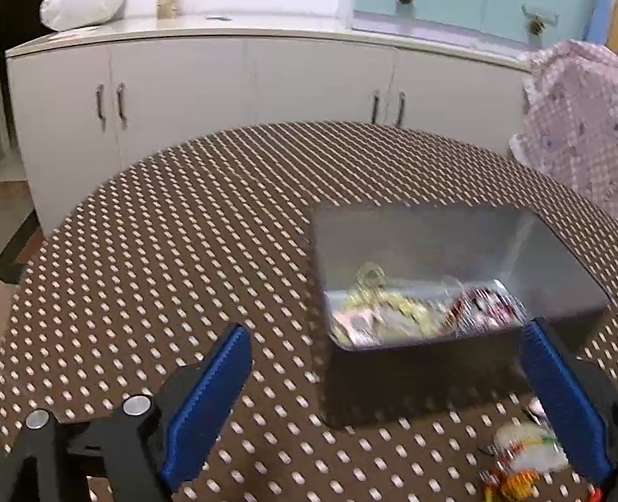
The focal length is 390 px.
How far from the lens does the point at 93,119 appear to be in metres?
0.94

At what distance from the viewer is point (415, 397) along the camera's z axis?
0.16 meters

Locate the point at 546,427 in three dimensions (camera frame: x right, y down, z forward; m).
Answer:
(0.116, 0.095, 0.159)

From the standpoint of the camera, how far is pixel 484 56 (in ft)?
2.83

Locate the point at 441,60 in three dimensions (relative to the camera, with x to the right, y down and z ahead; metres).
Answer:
(0.325, -0.489, 0.872)

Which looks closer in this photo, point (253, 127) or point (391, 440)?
point (391, 440)

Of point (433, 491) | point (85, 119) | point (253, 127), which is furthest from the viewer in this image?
point (85, 119)

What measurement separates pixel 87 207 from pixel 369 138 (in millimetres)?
326

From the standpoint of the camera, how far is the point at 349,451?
0.17 m

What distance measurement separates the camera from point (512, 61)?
0.86 metres

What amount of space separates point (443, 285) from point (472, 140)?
91.1 cm

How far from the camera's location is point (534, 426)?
15.9cm

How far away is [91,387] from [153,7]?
1.43 meters

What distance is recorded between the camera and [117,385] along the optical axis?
183mm

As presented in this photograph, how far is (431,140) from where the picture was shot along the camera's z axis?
466mm

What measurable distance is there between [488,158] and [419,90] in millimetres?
579

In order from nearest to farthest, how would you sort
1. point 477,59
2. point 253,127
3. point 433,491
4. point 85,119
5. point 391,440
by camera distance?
1. point 433,491
2. point 391,440
3. point 253,127
4. point 477,59
5. point 85,119

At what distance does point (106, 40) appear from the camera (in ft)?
2.67

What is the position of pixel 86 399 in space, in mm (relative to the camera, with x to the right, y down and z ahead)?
(-122, 79, 173)

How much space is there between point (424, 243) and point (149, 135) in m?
0.96

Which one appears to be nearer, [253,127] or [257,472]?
[257,472]

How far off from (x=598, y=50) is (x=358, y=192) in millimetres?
1021

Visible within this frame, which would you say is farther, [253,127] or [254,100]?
[254,100]
